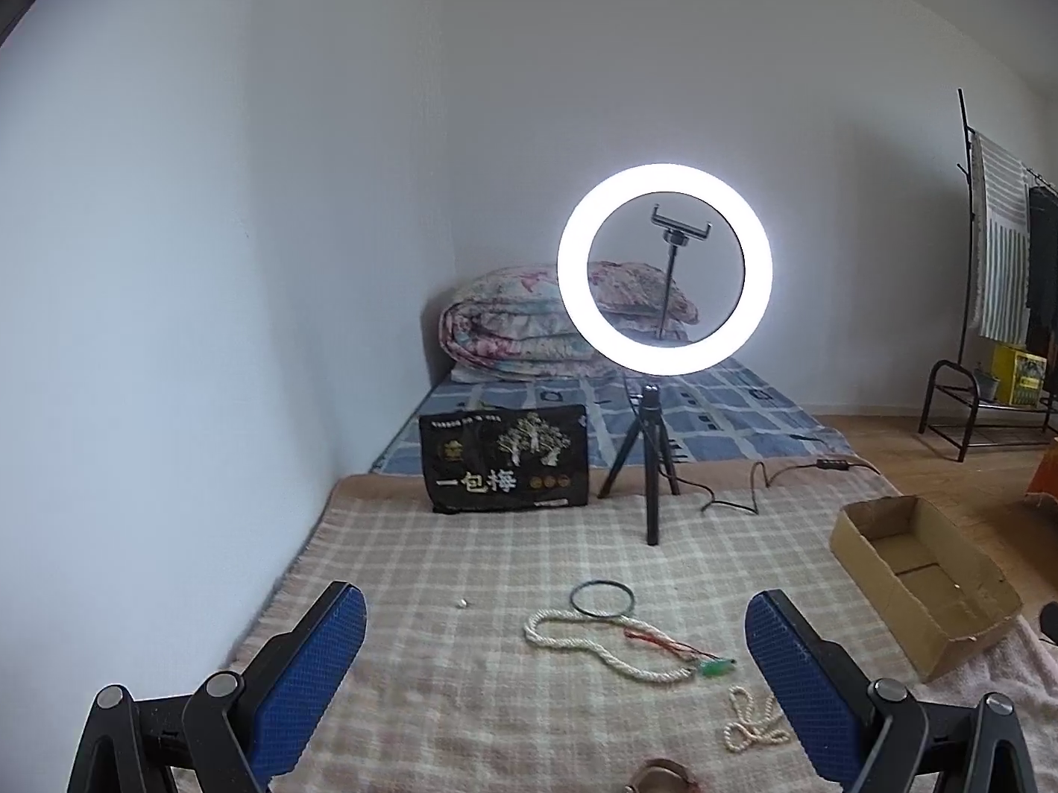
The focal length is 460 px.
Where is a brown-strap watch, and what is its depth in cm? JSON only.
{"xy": [662, 792], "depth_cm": 27.8}
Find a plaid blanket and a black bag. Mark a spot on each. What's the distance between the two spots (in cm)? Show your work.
Plaid blanket: pixel (474, 719), depth ≈ 35.0 cm
Black bag: pixel (505, 457), depth ≈ 63.9 cm
Gap across the image ≈ 22.8 cm
Depth gap = 63.9 - 35.0 = 28.9 cm
Straight-line distance = √(gap across the image² + depth gap²) = √(22.8² + 28.9²) = 36.8 cm
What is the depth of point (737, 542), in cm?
56.5
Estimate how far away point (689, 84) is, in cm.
130.1
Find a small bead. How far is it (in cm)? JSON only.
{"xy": [462, 602], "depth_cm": 48.2}
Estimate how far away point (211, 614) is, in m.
0.368
